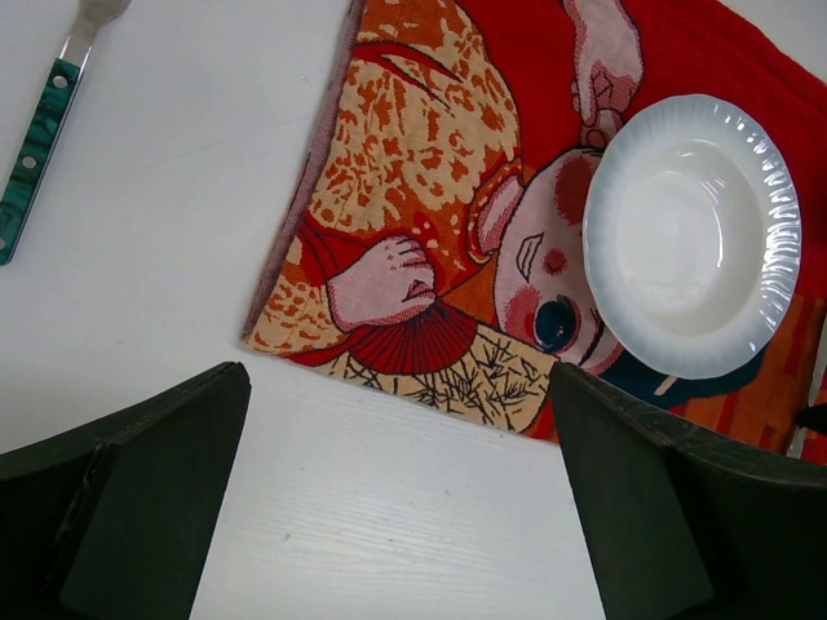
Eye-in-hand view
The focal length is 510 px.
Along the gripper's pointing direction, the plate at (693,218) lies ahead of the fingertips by 232 millimeters.
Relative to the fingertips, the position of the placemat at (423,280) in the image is higher.
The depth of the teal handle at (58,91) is 269 millimeters.
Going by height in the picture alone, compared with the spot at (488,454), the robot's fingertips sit higher.
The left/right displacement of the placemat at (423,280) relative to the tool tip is 10 millimeters to the right.
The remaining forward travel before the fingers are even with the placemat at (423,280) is 150 millimeters.
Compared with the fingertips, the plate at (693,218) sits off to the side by 228 millimeters to the right.
